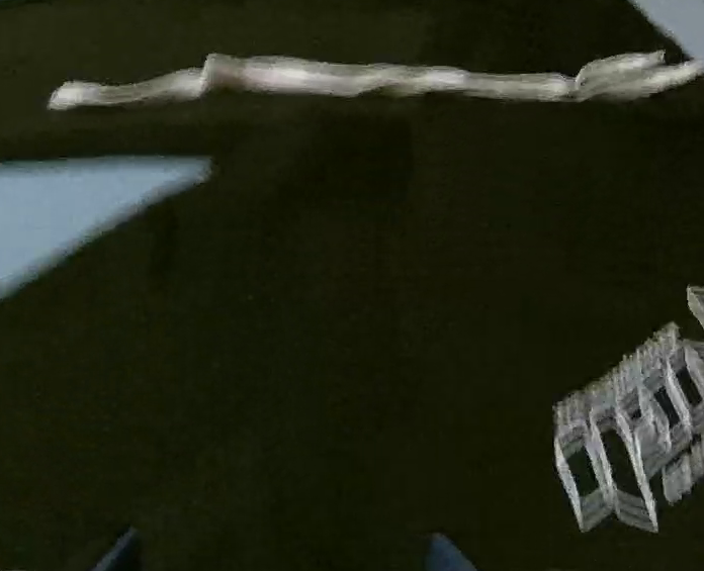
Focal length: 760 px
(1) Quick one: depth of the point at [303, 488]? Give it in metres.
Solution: approx. 0.20 m
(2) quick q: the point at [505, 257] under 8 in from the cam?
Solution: no
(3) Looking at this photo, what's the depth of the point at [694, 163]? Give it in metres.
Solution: approx. 0.35 m
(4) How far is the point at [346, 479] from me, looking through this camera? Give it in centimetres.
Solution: approx. 20 cm
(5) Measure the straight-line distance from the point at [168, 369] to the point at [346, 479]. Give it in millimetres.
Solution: approx. 65 mm
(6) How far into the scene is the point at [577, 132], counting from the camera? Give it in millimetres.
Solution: approx. 355 mm
